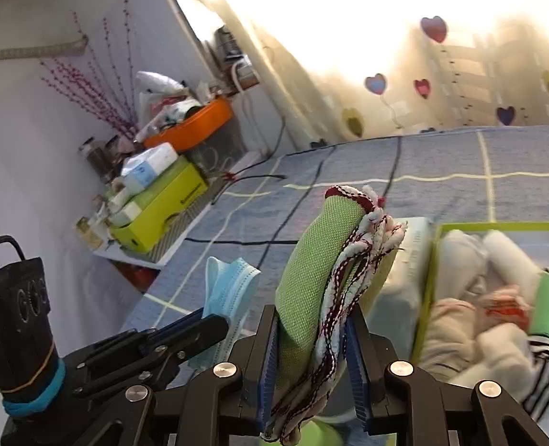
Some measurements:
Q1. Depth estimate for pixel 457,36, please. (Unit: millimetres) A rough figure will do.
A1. Approx. 414 mm

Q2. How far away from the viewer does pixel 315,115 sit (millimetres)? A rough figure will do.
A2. Approx. 672 mm

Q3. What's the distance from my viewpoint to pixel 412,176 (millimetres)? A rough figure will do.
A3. Approx. 442 mm

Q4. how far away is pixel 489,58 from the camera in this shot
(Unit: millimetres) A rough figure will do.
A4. Approx. 389 mm

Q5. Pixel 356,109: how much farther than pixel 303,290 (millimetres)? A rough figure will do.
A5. Approx. 488 mm

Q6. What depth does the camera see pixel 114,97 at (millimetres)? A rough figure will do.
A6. Approx. 945 mm

